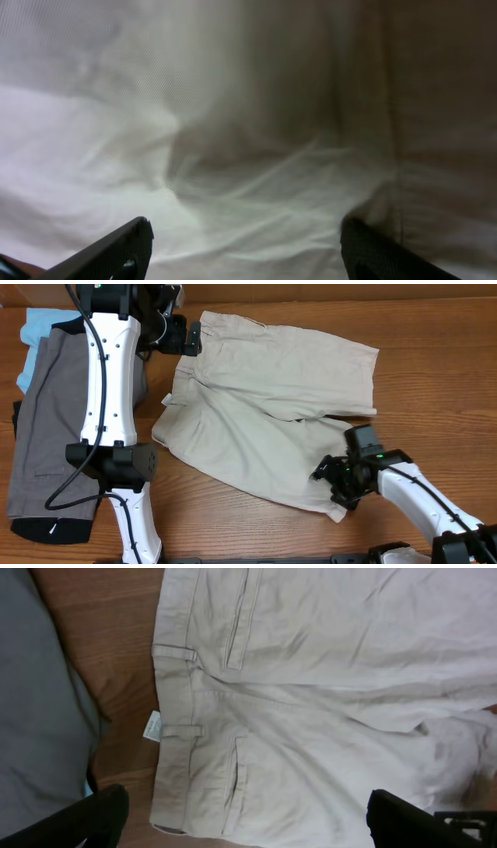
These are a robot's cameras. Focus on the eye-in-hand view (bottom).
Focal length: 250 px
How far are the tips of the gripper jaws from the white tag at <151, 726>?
264 millimetres
